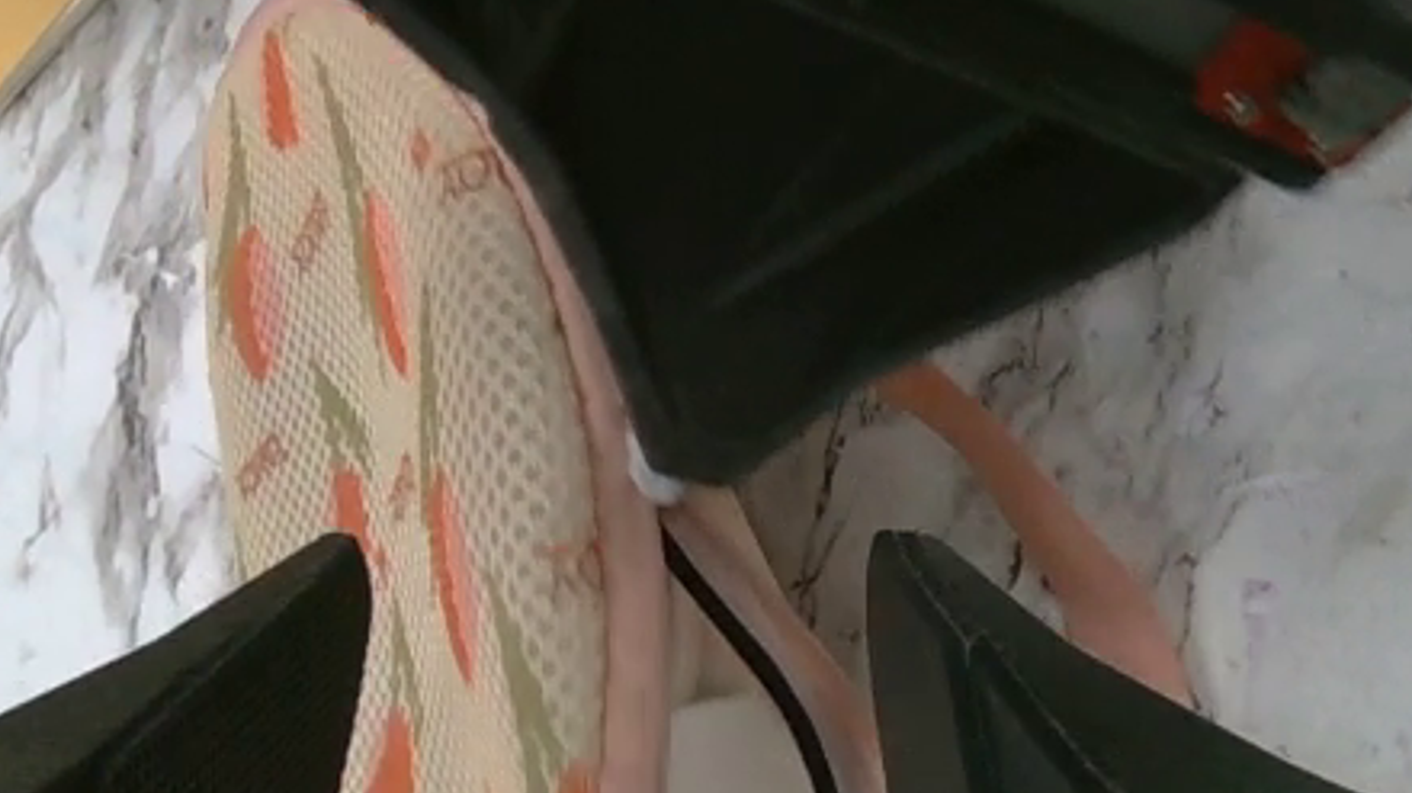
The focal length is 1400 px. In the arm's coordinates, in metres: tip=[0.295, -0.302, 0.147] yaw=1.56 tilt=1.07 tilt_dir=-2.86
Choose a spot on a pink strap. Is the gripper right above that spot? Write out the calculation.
Pink strap: at (1099, 605)
Going straight down, the gripper lands at: (953, 560)
Error right in the picture ≈ 0.027 m
Error up in the picture ≈ -0.009 m
Picture right, in the arm's axes = (cos(yaw), sin(yaw)) = (cos(1.56), sin(1.56)) = (0.011, 1.000)
Picture up, in the arm's axes = (-sin(yaw), cos(yaw)) = (-1.000, 0.011)
Move = error right × picture right + error up × picture up = 0.027 × (0.011, 1.000) + (-0.009) × (-1.000, 0.011) = (0.009, 0.027) m
Target = tip + move = (0.295, -0.302) + (0.009, 0.027) = (0.304, -0.275) m
Distance to move = √(0.009² + 0.027²) = 0.028 m
Lined up (within 0.02 m)? 0.028 ≥ 0.02, so no
